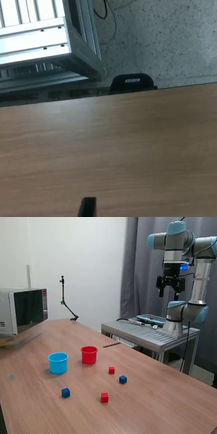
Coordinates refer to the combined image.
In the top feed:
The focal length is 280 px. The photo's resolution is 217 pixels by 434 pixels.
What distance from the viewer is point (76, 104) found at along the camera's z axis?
1.737ft

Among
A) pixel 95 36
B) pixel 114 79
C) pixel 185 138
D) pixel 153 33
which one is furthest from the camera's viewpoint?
pixel 153 33

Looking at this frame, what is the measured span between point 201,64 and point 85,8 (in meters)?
0.532

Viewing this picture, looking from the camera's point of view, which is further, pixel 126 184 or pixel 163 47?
pixel 163 47

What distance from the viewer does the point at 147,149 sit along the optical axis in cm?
52.5

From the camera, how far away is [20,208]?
21.64 inches

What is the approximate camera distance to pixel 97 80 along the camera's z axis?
1.213m

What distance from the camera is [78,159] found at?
1.757 ft

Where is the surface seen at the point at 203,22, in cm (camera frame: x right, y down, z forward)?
(40.3, -36.5, 117.0)

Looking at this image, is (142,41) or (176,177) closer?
(176,177)

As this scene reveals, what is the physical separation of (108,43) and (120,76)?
41.6 cm

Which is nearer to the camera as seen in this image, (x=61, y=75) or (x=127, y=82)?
(x=127, y=82)

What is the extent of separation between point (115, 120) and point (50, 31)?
197mm

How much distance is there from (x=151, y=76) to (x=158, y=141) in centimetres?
71.2

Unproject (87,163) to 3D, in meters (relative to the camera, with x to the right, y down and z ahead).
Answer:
(-0.040, 0.106, 0.535)

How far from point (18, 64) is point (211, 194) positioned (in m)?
0.422

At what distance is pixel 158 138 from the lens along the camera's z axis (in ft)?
1.713

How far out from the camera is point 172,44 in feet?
3.882

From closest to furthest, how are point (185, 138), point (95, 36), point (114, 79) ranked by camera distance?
point (185, 138), point (114, 79), point (95, 36)

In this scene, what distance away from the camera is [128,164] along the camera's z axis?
529 millimetres

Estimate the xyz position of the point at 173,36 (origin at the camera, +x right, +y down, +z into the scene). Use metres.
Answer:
(0.280, -0.309, 1.181)

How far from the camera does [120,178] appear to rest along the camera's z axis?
1.745 feet

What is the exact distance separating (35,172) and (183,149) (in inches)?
11.32
